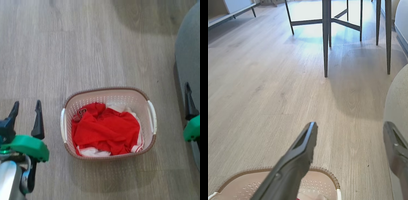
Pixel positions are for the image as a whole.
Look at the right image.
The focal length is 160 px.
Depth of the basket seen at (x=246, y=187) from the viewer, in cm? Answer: 45.1 cm
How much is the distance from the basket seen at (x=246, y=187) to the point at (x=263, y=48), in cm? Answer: 129.4 cm
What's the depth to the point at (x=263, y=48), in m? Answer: 1.540 m
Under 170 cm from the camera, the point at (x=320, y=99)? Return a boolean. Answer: True
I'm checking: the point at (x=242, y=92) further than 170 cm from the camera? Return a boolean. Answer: False
